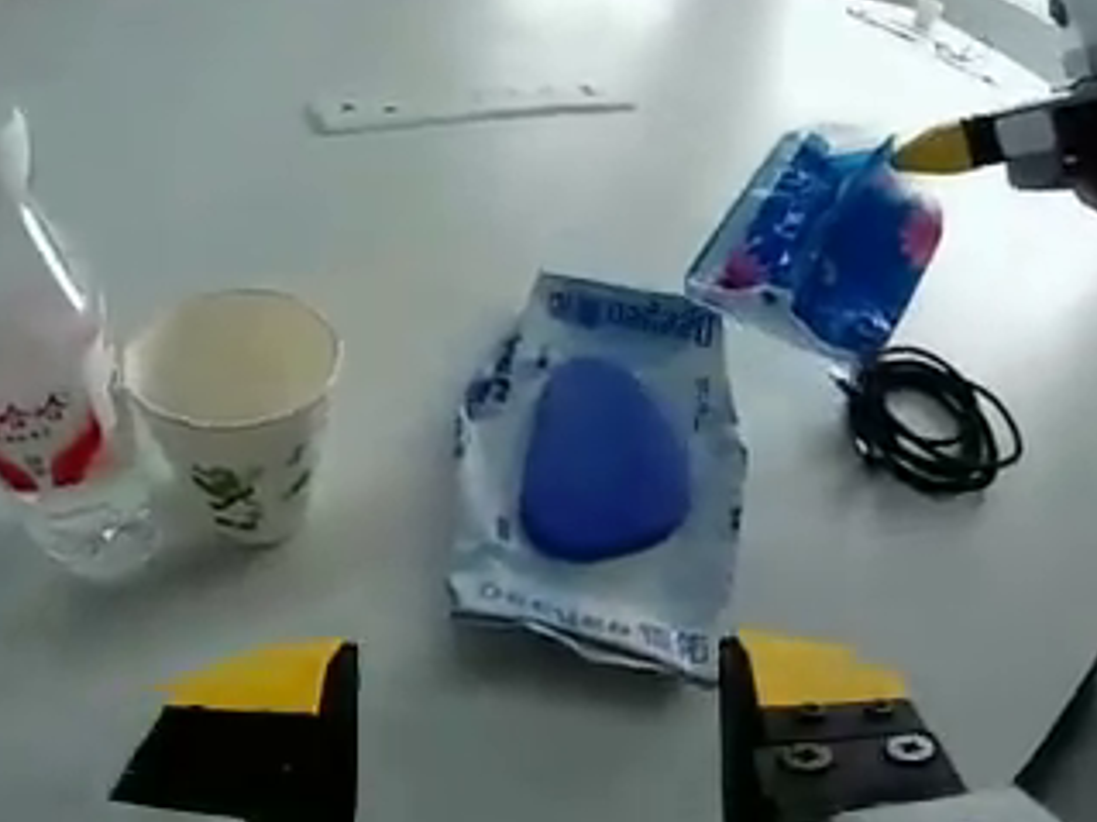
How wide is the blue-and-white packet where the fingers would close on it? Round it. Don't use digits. twelve centimetres
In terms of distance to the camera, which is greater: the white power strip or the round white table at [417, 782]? the white power strip
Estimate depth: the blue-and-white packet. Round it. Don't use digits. thirty centimetres
